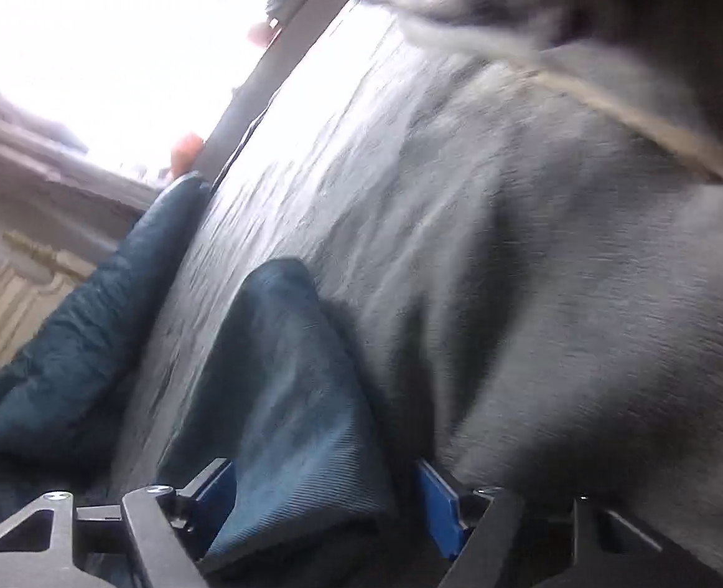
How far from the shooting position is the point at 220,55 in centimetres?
250.8

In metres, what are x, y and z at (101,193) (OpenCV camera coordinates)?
(-1.252, -0.533, 1.980)

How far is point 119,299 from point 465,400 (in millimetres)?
1143

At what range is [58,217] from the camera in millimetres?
2021

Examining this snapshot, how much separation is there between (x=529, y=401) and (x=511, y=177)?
7.7 cm

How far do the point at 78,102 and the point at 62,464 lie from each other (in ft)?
7.225

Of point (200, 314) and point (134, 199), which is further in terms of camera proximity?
point (134, 199)

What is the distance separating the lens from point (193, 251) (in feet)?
3.616

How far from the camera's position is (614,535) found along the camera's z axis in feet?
0.219

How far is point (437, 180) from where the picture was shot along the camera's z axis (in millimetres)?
187

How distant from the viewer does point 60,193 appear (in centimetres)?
195.1

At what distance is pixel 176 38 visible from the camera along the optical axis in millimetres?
2380

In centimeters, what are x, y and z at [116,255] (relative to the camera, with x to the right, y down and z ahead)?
(-72.5, -13.6, 124.4)

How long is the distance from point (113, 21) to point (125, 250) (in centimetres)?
197.5

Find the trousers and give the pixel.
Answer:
(286,403)

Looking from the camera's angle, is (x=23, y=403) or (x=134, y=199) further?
(x=134, y=199)

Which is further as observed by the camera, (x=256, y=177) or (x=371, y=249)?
(x=256, y=177)

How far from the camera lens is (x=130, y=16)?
218.6cm
